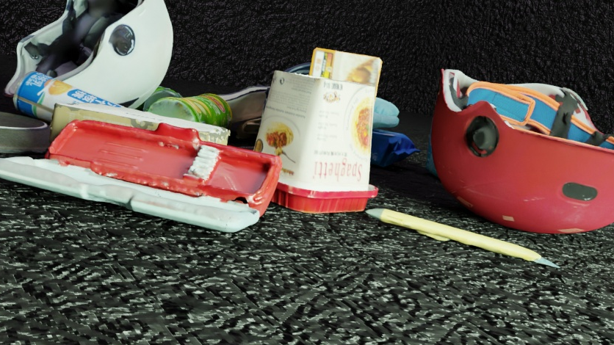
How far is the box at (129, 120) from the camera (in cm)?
67.9
